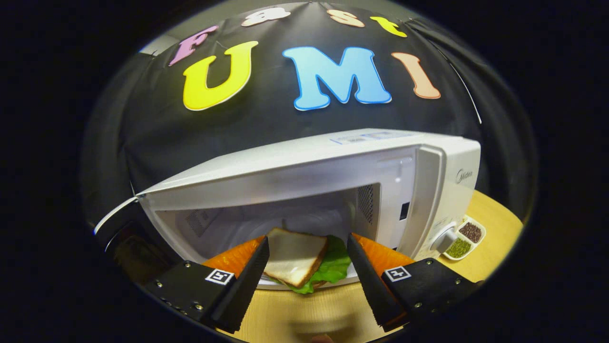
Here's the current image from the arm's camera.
<question>Distance of point (341, 82) from the lens? (in cm) Roughly is fine. Leave out the unit.</question>
<answer>41</answer>
<question>How far from the camera would you say point (283, 102) is? (in cm) Roughly is fine. Leave out the unit.</question>
<answer>42</answer>
<question>I'd like the distance from the camera to the sandwich seen at (302, 261). (in cm) Roughly is fine. Leave out the unit.</question>
<answer>18</answer>
<question>How far does point (230, 89) lie from the point of view of this shot? (in cm) Roughly is fine. Leave out the unit.</question>
<answer>38</answer>
<question>How far do you reckon point (230, 89) is from the sandwich seen at (302, 261)? (in cm) Roughly is fine. Leave out the unit.</question>
<answer>55</answer>
